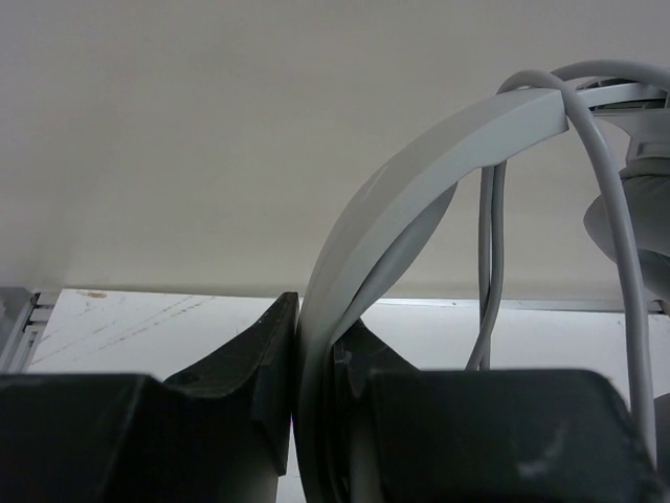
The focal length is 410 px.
At what distance from the camera does the spot at pixel x=67, y=299 appear? (Unit: inches)
Approx. 25.5 in
At what distance from the camera does the spot at pixel x=644, y=49 appear? (Unit: inches)
Approx. 15.3 in
At what distance from the camera does the spot at pixel x=533, y=264 appear? (Unit: inches)
Approx. 27.0 in
At what distance from the camera does the spot at pixel x=651, y=49 appear? (Unit: inches)
Approx. 15.3 in
At what distance from the camera does the spot at pixel x=405, y=105 appear? (Unit: inches)
Approx. 16.8 in
At what distance from the camera does the spot at pixel x=653, y=262 appear? (Unit: inches)
Approx. 5.5 in
